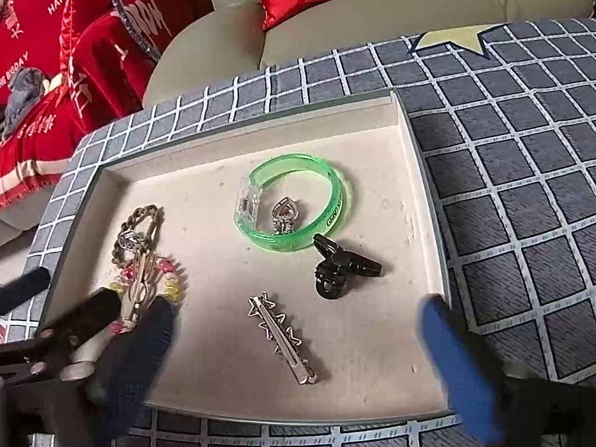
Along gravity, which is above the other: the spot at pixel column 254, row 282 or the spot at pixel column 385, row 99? the spot at pixel column 385, row 99
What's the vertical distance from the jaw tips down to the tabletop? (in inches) 2.6 inches
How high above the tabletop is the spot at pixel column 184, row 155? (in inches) 0.7 inches
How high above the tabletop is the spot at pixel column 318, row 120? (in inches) 0.8 inches
